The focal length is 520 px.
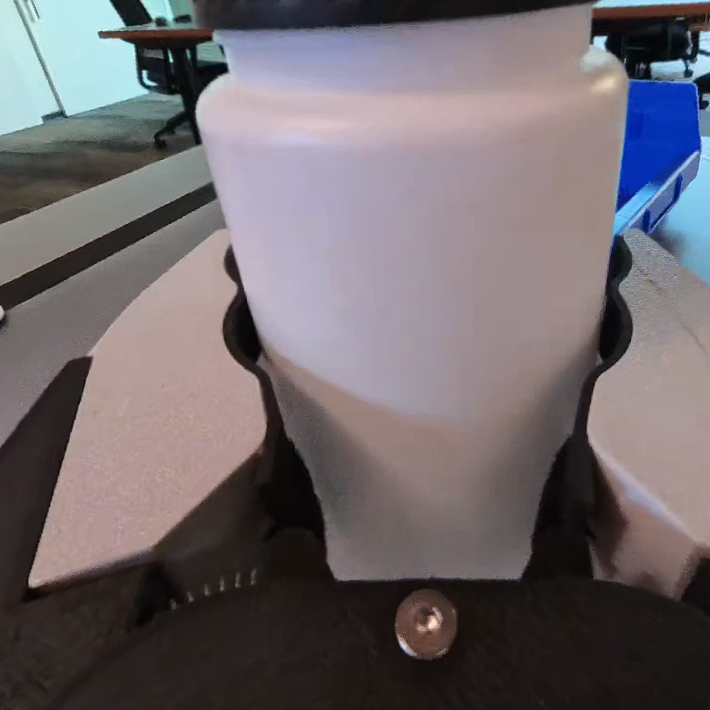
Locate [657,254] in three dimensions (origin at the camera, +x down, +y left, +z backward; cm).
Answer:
(-2.1, -6.3, -9.9)

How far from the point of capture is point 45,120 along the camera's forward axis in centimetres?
453.0

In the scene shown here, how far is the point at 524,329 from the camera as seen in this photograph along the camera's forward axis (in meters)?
0.076

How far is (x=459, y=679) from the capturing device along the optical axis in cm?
5.1

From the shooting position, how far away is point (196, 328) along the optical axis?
3.81 inches

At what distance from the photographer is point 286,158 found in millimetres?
63

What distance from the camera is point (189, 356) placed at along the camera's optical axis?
0.092 m

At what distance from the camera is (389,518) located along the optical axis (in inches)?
4.05

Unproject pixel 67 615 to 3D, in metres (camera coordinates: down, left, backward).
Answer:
(0.026, 0.029, -0.064)

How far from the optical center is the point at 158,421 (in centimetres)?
8.2

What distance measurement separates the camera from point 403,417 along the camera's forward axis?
0.282 ft
